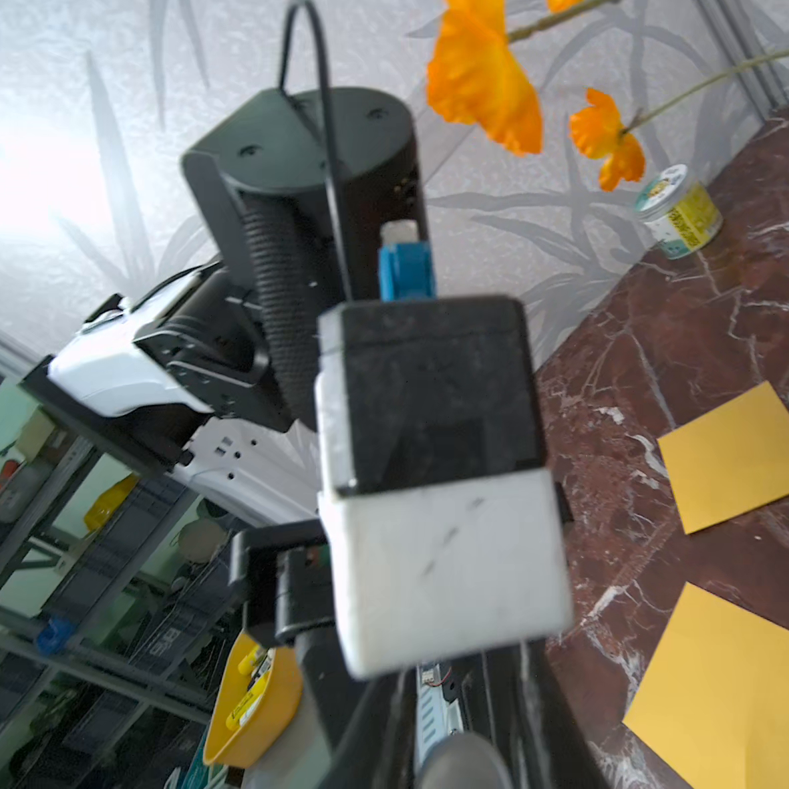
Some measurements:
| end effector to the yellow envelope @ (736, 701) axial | 11.7 centimetres |
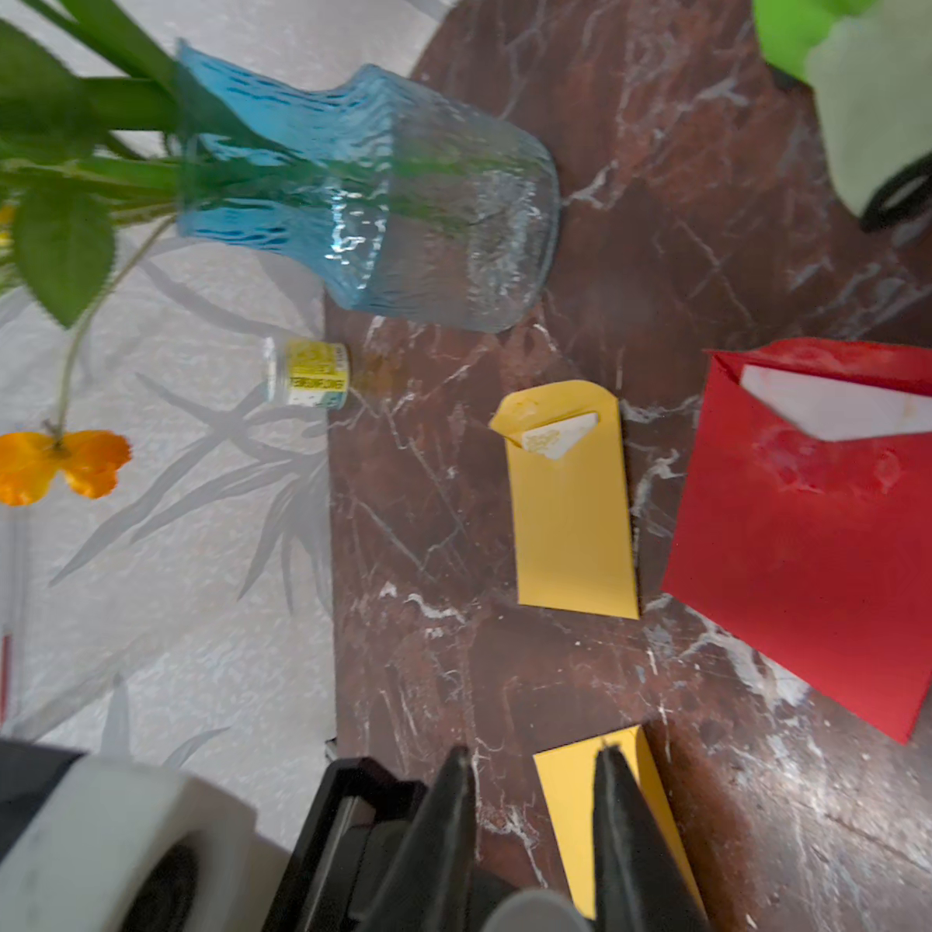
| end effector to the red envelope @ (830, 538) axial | 10.3 centimetres |
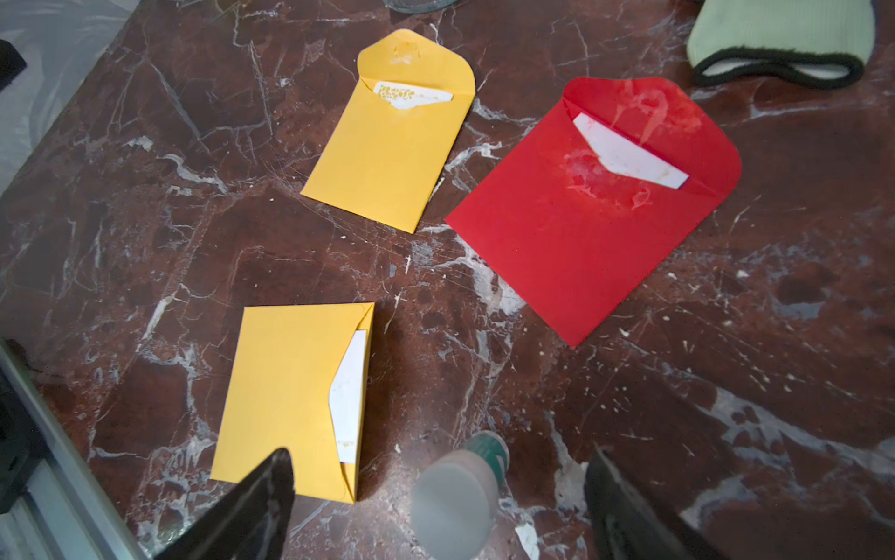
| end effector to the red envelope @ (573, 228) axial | 11.7 centimetres |
